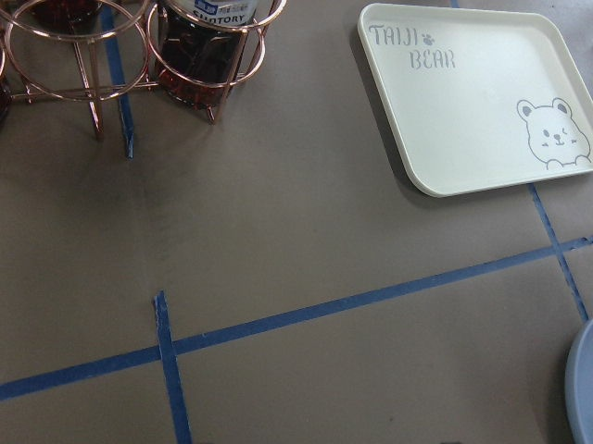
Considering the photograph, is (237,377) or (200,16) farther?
(237,377)

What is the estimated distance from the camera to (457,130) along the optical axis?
1.483ft

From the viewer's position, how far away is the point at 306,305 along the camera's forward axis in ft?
1.114

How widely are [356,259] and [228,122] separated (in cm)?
15.9

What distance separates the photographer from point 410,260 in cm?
38.6

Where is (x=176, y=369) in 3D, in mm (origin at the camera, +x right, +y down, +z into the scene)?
(-82, 99, 294)

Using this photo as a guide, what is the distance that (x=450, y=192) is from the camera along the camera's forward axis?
41.1cm

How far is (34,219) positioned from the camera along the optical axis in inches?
11.54

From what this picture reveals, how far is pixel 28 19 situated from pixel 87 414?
0.294 meters

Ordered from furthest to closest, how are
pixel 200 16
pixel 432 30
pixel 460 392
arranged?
pixel 432 30
pixel 460 392
pixel 200 16

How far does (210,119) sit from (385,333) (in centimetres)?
22.9

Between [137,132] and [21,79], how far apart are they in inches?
3.44

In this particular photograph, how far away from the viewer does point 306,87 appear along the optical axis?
1.330ft

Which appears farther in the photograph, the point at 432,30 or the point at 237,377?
the point at 432,30

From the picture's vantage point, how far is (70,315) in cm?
28.3

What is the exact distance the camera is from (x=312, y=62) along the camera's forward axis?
1.369ft

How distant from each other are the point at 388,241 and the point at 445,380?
0.125 m

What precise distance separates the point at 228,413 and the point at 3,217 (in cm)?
20.1

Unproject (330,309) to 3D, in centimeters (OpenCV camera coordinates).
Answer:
(2.7, 6.8, 34.6)

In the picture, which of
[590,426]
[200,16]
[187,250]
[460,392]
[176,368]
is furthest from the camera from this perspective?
[590,426]

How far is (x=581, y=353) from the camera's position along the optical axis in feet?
1.318

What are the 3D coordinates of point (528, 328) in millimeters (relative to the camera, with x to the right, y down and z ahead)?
(219, 99, 407)

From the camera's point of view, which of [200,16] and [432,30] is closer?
[200,16]
